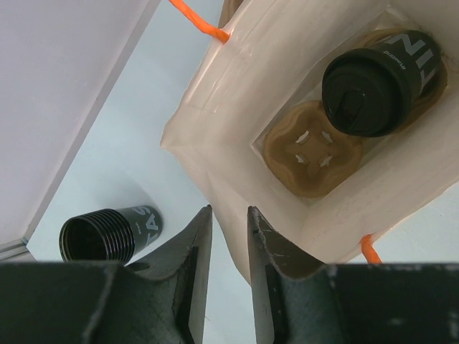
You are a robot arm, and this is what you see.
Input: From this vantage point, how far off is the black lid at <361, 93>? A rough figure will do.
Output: about 25 cm
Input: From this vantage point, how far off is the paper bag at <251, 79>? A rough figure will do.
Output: about 23 cm
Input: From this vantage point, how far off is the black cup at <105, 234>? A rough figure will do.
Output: about 36 cm
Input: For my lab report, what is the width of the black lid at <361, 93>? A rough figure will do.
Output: about 7 cm
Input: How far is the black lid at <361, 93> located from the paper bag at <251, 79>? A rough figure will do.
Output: about 10 cm
